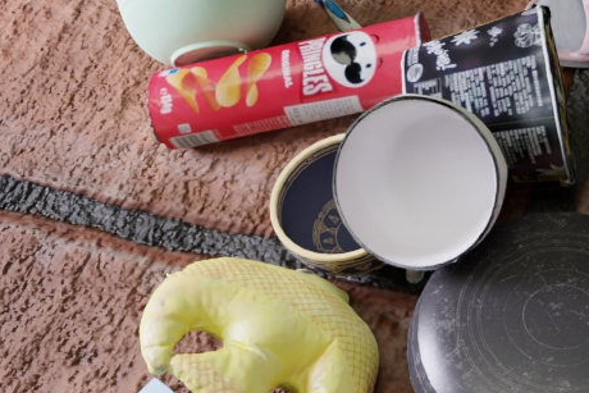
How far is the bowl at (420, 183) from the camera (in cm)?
78.8
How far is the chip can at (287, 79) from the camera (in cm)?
96.6
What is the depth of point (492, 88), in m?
0.81
